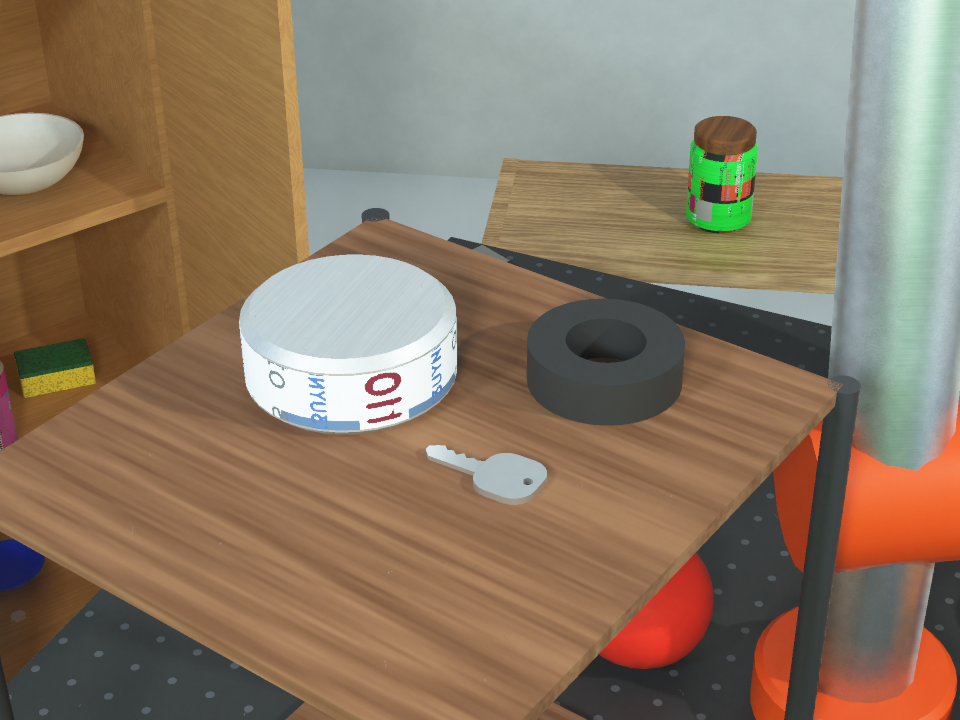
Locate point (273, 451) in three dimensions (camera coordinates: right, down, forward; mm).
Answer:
(-78, 35, 644)

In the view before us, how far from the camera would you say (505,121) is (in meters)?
3.23

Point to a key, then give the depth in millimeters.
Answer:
[496,474], 627 millimeters

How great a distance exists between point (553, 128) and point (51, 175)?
1500mm

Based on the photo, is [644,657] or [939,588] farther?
[939,588]

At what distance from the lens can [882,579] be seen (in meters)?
0.80

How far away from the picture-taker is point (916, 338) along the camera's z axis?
74.1cm

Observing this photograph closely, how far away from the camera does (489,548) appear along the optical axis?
59.6cm

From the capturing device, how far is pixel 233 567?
589 mm

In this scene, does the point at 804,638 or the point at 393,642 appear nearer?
the point at 393,642

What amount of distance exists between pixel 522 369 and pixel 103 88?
54.78 inches

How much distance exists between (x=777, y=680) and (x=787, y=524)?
0.09m

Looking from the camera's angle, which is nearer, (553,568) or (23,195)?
(553,568)

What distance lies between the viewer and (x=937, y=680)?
2.821 ft

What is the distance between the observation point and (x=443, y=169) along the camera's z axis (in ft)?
10.85

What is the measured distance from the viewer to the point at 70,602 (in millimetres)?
2275

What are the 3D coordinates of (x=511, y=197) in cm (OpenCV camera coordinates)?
(3.3, -16.9, 176.6)

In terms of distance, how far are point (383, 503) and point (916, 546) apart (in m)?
0.29
